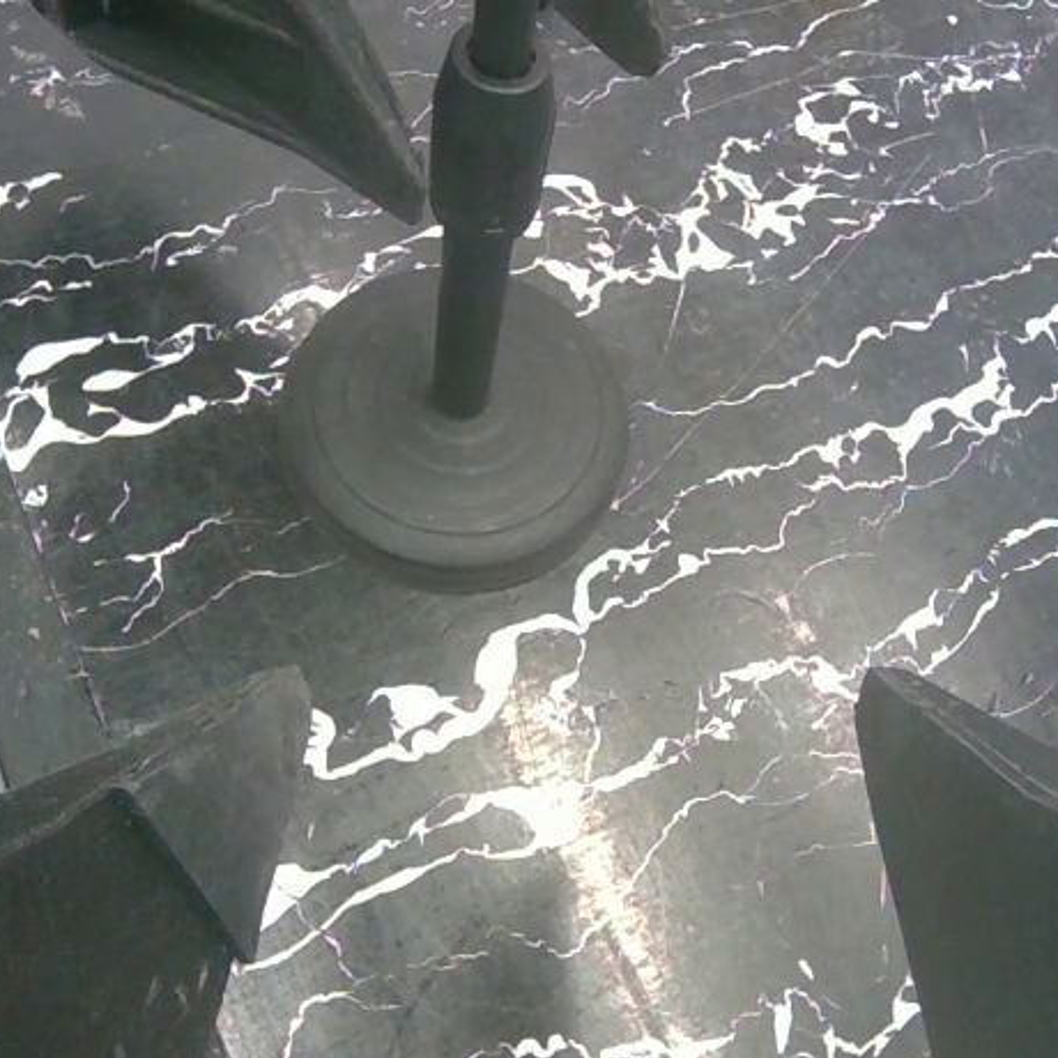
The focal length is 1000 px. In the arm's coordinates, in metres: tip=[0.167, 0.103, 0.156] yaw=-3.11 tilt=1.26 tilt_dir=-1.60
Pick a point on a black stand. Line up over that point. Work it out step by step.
Black stand: pixel (451, 403)
Spot straight below the gripper: (489, 821)
Error right in the picture ≈ -0.016 m
Error up in the picture ≈ 0.115 m
Picture right, in the arm's axes = (cos(yaw), sin(yaw)) = (cos(-3.11), sin(-3.11)) = (-1.000, -0.032)
Picture up, in the arm's axes = (-sin(yaw), cos(yaw)) = (0.032, -1.000)
Move = error right * picture right + error up * picture up = -0.016 * (-1.000, -0.032) + 0.115 * (0.032, -1.000) = (0.020, -0.114) m
Goal = tip + move = (0.167, 0.103) + (0.020, -0.114) = (0.187, -0.011) m
Length of the move = sqrt(0.020^2 + (-0.114)^2) = 0.116 m
Lined up before moving (within 0.02 m)? 0.116 >= 0.02, so no
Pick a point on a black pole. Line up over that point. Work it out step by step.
Black pole: pixel (493, 97)
Spot straight below the gripper: (489, 821)
Error right in the picture ≈ -0.016 m
Error up in the picture ≈ 0.110 m
Picture right, in the arm's axes = (cos(yaw), sin(yaw)) = (cos(-3.11), sin(-3.11)) = (-1.000, -0.032)
Picture up, in the arm's axes = (-sin(yaw), cos(yaw)) = (0.032, -1.000)
Move = error right * picture right + error up * picture up = -0.016 * (-1.000, -0.032) + 0.110 * (0.032, -1.000) = (0.020, -0.109) m
Goal = tip + move = (0.167, 0.103) + (0.020, -0.109) = (0.187, -0.006) m
Length of the move = sqrt(0.020^2 + (-0.109)^2) = 0.111 m
Lined up before moving (within 0.02 m)? 0.111 >= 0.02, so no
